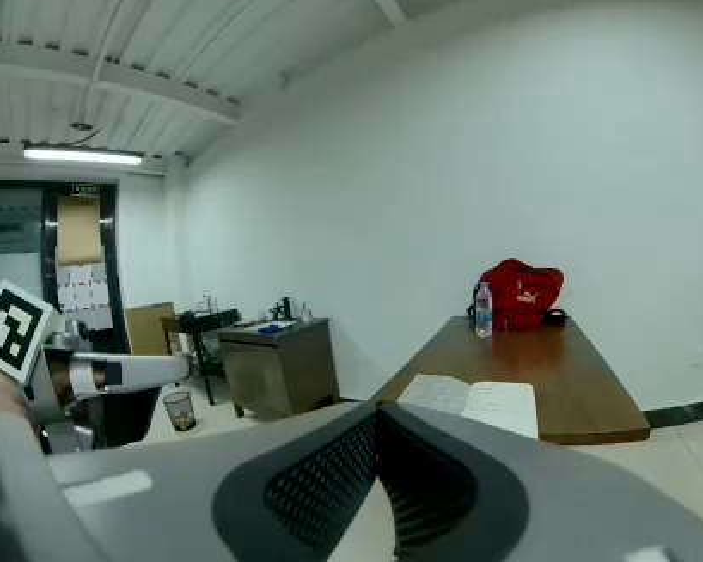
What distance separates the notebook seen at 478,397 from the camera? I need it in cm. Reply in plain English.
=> Somewhere near 52 cm.
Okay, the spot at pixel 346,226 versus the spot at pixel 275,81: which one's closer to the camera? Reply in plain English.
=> The spot at pixel 346,226 sits closer.
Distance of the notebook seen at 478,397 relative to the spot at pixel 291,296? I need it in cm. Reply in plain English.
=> My estimate is 173 cm.
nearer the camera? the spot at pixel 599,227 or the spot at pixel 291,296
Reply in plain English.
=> That would be the spot at pixel 599,227.
